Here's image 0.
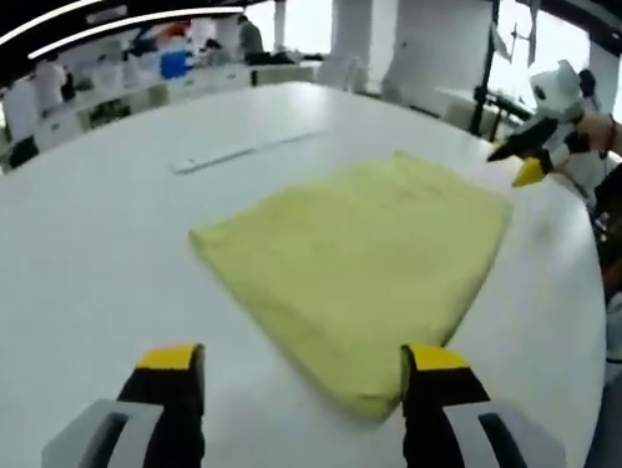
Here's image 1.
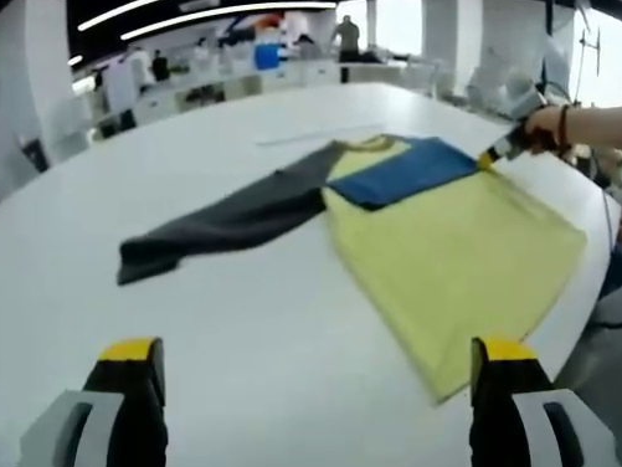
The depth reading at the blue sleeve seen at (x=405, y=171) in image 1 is 39 cm.
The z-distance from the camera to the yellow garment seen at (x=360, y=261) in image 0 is 22 cm.
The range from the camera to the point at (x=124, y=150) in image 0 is 43 cm.
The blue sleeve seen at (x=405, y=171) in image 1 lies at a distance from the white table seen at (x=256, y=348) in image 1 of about 33 cm.
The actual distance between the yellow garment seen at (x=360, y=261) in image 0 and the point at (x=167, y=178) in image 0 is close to 29 cm.
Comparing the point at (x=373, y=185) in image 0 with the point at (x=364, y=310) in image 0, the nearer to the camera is the point at (x=364, y=310) in image 0.
